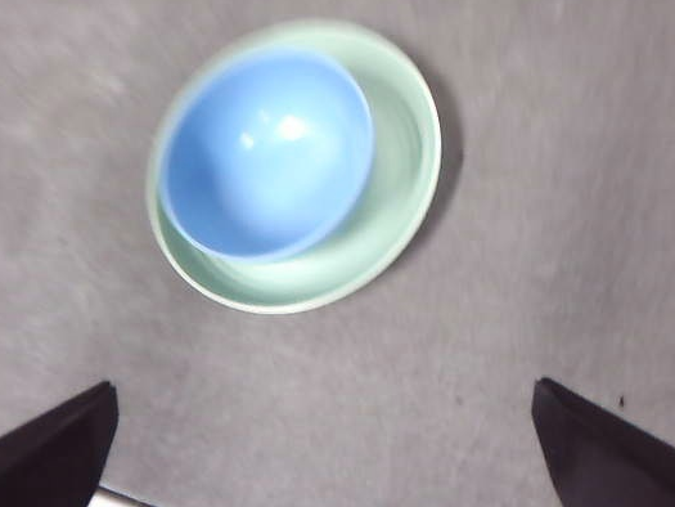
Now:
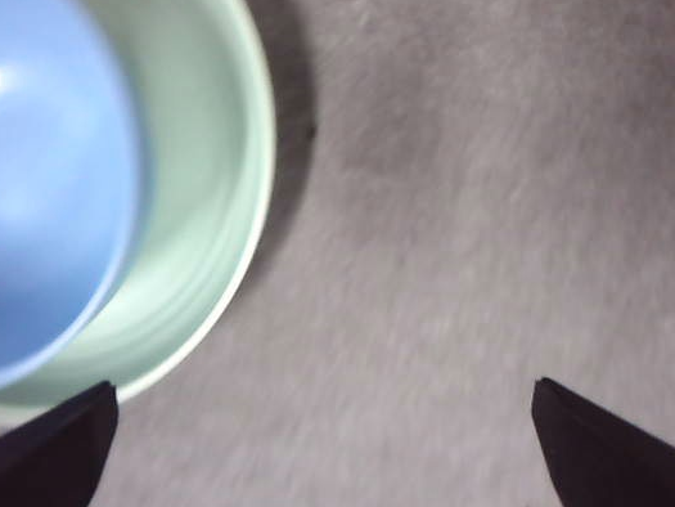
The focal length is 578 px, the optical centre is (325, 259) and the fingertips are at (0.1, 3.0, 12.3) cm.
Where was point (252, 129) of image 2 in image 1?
[426, 152]
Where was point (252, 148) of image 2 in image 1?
[425, 163]
